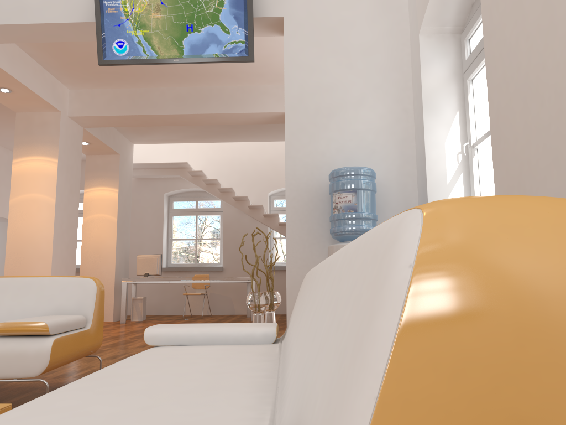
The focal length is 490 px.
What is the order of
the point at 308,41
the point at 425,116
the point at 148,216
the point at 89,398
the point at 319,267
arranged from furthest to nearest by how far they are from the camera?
1. the point at 148,216
2. the point at 308,41
3. the point at 425,116
4. the point at 319,267
5. the point at 89,398

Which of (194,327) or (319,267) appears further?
(194,327)

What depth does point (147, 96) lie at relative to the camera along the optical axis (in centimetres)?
696

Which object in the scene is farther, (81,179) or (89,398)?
(81,179)

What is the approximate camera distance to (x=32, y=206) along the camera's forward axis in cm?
657

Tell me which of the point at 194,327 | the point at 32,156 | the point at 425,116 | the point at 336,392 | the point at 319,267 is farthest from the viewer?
the point at 32,156

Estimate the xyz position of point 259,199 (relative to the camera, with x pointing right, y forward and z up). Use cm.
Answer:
(-51, 1069, 28)

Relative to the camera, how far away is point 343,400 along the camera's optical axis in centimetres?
33

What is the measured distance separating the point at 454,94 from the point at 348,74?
93 cm

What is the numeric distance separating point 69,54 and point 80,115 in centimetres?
117

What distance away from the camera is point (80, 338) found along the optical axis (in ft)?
8.98

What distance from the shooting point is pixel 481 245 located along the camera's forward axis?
31 centimetres

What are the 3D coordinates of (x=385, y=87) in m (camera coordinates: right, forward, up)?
(0.90, 4.29, 1.09)

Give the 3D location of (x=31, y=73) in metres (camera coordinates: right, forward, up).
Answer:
(-3.09, 6.02, 1.70)

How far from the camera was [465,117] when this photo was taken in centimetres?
391

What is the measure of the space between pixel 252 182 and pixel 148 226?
246 centimetres

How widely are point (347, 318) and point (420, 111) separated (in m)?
3.83

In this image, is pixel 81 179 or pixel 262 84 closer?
pixel 262 84

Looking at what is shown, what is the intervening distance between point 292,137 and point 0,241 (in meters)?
8.74

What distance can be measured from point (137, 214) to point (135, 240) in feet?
1.87

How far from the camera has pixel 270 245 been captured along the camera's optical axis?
10894 millimetres

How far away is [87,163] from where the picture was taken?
896 centimetres

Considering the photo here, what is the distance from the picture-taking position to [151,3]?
4283 mm
